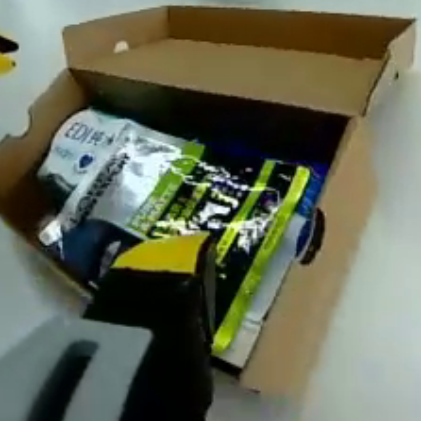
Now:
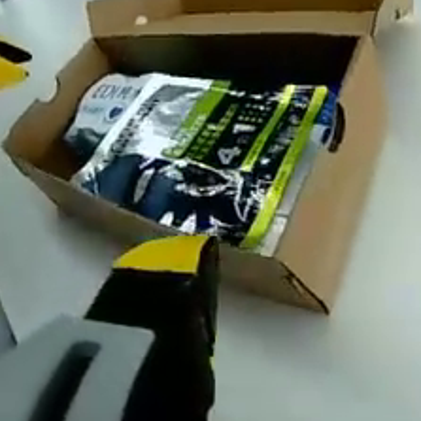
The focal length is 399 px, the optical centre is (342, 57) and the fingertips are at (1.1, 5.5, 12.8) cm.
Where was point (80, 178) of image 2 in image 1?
[47, 236]
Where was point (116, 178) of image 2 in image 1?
[81, 244]
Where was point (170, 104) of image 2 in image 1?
[142, 164]
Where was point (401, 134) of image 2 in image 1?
[388, 205]
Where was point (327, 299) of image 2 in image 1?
[295, 412]
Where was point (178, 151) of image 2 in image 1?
[145, 225]
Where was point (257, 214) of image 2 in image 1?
[226, 314]
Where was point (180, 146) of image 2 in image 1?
[148, 219]
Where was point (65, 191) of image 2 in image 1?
[32, 243]
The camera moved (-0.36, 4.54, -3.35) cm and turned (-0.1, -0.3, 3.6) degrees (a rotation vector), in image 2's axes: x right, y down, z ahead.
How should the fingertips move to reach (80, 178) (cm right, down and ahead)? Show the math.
In image 1: (47, 236)
Lens distortion: too large to triangulate
Estimated depth ≈ 22.7 cm
Right of the camera ≈ -18.4 cm
Down from the camera ≈ 8.5 cm
Offset = (right, down, depth) - fingertips = (-18.4, 8.5, 22.7) - (1.1, 5.5, 12.8) = (-19.5, 3.0, 9.9) cm
If I closed now, would that point be between the fingertips? no
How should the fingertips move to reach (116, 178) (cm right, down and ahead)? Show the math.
In image 1: (81, 244)
Lens distortion: too large to triangulate
Estimated depth ≈ 22.2 cm
Right of the camera ≈ -14.8 cm
Down from the camera ≈ 7.9 cm
Offset = (right, down, depth) - fingertips = (-14.8, 7.9, 22.2) - (1.1, 5.5, 12.8) = (-15.9, 2.4, 9.4) cm
If I closed now, would that point be between the fingertips? no
